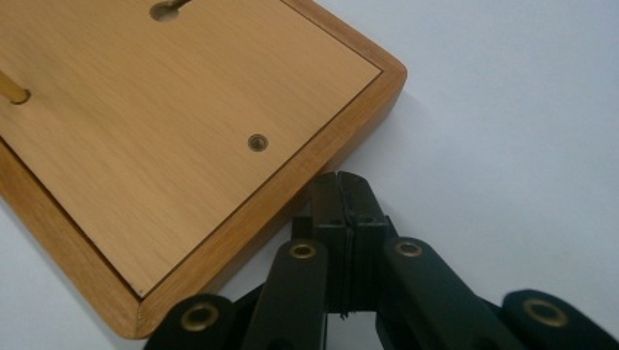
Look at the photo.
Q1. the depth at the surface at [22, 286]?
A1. 4 in

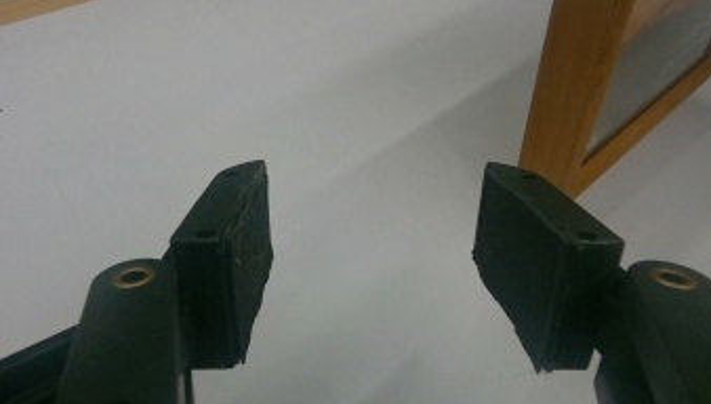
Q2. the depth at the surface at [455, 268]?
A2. 7 in

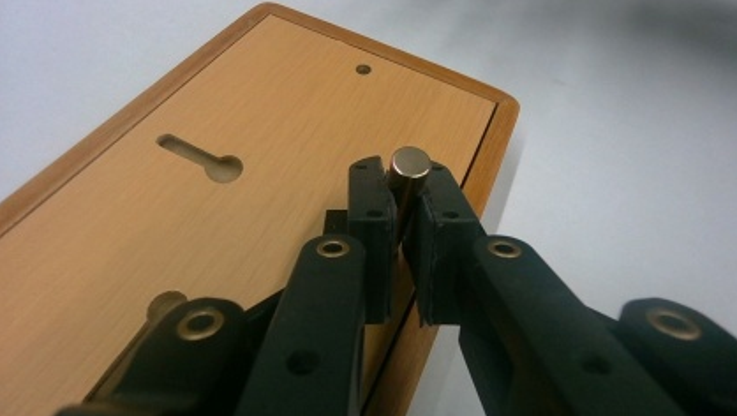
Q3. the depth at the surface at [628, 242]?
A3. 6 in

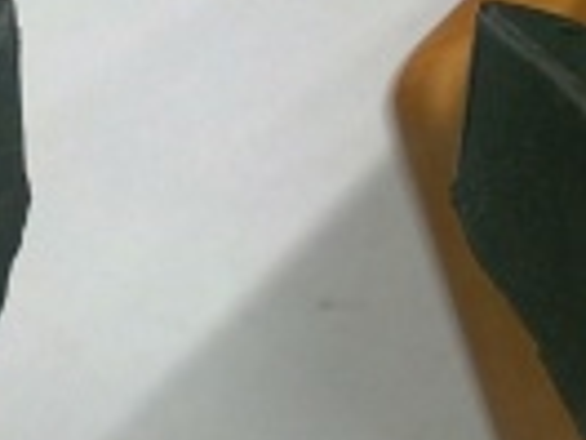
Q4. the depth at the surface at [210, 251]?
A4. 10 in

